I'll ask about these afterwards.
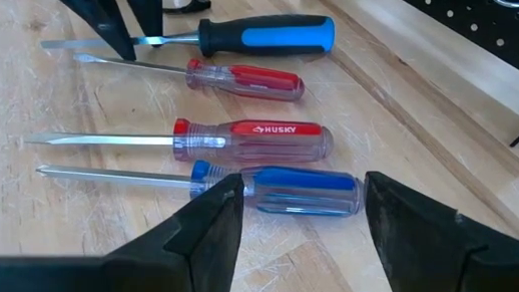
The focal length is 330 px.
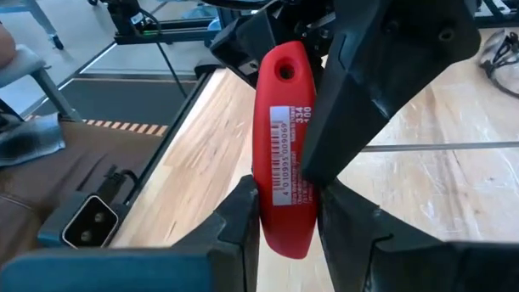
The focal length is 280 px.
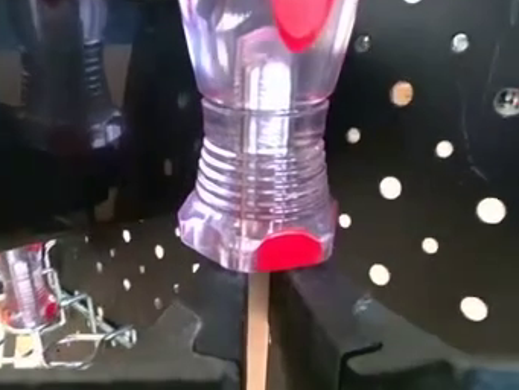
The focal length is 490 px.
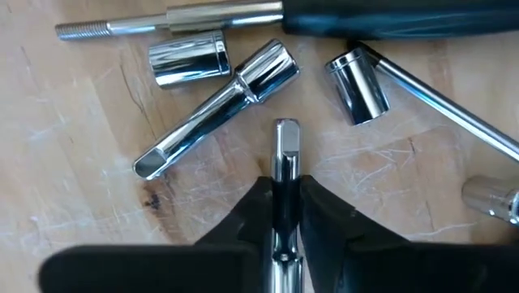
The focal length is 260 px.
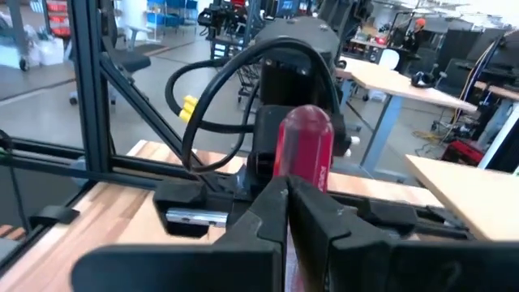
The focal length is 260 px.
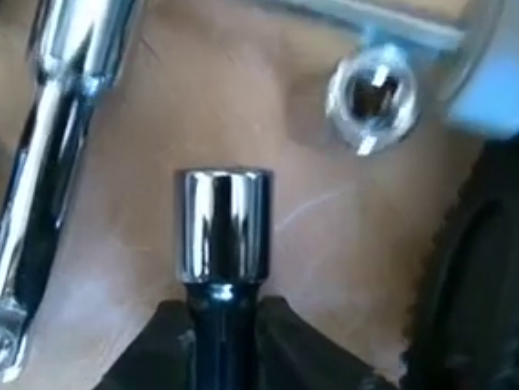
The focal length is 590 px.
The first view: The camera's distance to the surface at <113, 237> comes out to 20.1 cm.
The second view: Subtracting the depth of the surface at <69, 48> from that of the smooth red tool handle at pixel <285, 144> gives -219.7 cm.
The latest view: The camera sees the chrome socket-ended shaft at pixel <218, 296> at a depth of 9.6 cm.
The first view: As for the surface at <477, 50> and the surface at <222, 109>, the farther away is the surface at <477, 50>.
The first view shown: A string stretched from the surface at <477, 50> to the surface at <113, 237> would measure 36.3 cm.
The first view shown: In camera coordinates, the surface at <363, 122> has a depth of 25.8 cm.
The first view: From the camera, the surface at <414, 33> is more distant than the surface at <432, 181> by 10.2 cm.
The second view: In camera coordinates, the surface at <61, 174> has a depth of 53.0 cm.
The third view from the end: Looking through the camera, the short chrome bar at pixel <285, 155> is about 10.2 cm away.
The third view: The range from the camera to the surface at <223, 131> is 8.5 cm.
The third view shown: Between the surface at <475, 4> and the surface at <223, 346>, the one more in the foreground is the surface at <223, 346>.
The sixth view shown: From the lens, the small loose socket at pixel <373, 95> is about 9.7 cm away.
